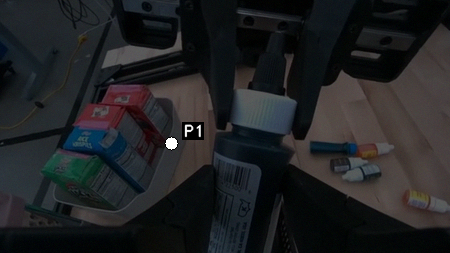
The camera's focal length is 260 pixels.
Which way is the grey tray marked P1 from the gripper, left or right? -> left
